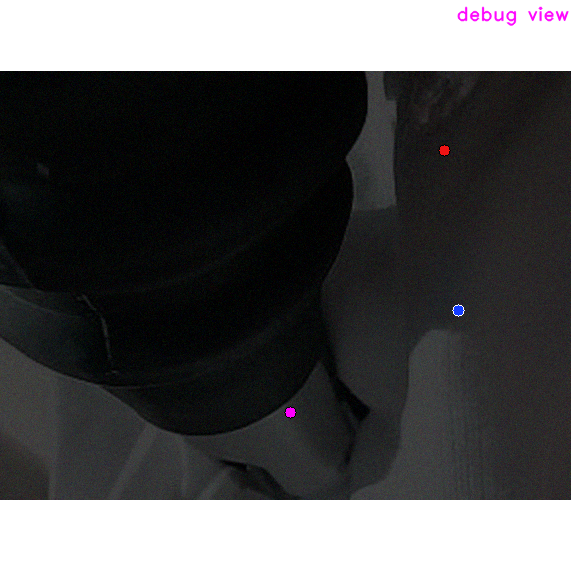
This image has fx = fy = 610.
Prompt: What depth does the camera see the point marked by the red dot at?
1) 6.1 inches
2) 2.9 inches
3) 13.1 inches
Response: 2

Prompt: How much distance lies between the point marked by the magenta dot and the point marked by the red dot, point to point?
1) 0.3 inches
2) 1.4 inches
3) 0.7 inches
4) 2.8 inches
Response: 2

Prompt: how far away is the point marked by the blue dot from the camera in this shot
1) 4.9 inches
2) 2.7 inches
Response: 2

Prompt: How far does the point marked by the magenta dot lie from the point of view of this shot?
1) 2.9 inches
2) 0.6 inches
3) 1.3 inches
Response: 1

